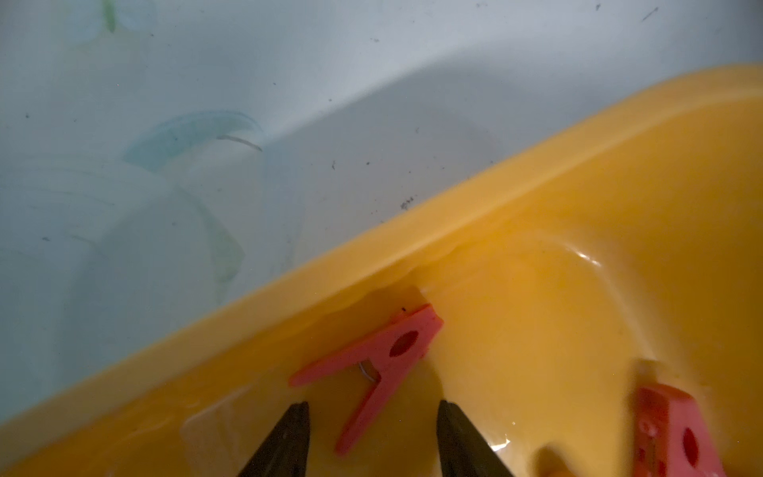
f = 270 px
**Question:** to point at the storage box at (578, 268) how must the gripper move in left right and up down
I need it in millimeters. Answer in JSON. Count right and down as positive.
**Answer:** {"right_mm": 78, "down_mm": -37}

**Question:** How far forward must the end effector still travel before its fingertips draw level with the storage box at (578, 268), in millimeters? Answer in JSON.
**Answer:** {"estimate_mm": 27}

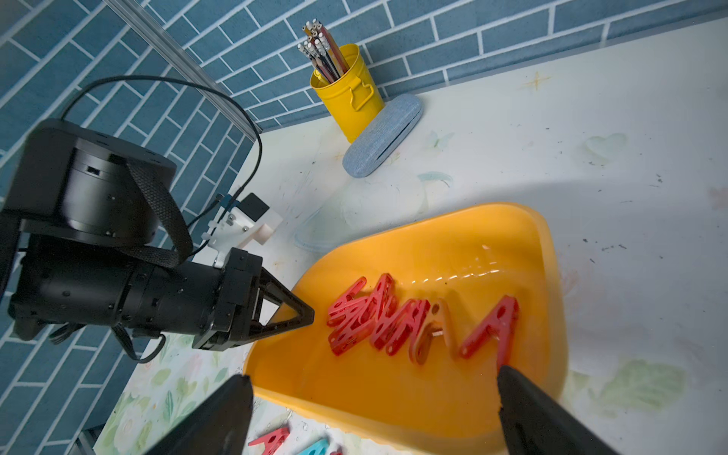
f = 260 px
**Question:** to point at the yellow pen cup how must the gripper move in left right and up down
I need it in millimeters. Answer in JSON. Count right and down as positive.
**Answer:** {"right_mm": -30, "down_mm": -86}

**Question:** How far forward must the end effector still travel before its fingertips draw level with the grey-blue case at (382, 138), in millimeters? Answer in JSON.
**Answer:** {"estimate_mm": 365}

